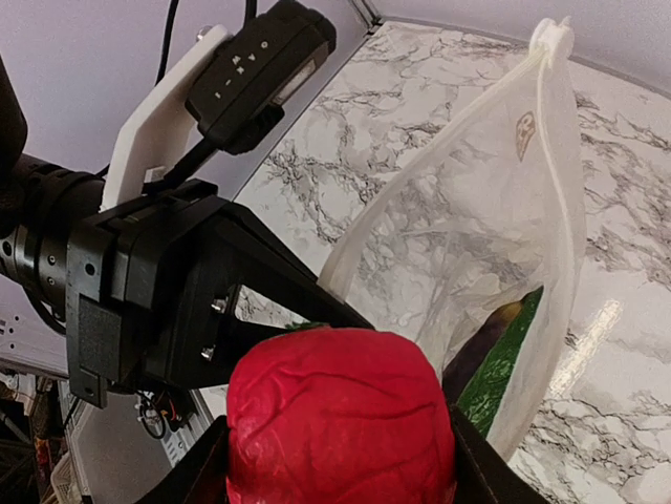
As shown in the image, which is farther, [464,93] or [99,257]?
[464,93]

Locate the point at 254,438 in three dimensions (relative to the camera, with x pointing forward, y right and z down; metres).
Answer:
(0.067, -0.015, 0.039)

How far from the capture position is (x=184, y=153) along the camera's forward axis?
135 millimetres

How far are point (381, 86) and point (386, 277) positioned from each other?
31.8 cm

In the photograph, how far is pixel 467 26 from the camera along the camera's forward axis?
1.582 feet

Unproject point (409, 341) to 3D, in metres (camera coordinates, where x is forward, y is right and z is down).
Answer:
(0.083, 0.020, 0.022)

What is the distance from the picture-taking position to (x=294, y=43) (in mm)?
96

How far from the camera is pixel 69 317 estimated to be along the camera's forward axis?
0.085 m

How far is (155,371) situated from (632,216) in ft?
1.339

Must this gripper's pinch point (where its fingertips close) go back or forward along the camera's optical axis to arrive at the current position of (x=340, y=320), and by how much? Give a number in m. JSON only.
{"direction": "forward", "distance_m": 0.040}

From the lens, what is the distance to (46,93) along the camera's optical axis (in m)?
0.401

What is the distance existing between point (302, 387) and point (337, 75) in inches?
25.44

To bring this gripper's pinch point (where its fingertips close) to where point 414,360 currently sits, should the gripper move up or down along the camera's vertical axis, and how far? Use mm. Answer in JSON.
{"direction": "up", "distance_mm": 27}

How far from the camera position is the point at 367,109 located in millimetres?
533

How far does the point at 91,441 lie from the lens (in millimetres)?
647

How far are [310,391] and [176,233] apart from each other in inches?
2.25

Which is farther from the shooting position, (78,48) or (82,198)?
(78,48)

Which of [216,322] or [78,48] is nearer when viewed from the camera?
[216,322]

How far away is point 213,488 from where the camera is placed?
0.062 meters

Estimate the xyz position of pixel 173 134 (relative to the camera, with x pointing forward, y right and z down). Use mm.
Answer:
(117, -54, -41)

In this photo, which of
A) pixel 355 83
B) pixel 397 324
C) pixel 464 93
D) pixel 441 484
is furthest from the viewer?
pixel 355 83

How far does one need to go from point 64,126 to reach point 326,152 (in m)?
0.428

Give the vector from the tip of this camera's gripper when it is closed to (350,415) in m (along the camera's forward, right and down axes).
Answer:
(-0.028, 0.004, -0.019)

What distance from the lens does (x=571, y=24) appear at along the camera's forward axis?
331 millimetres

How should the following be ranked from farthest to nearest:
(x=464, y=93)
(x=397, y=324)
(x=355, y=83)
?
(x=355, y=83), (x=464, y=93), (x=397, y=324)

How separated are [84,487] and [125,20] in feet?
3.235

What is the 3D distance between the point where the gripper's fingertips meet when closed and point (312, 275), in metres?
0.062
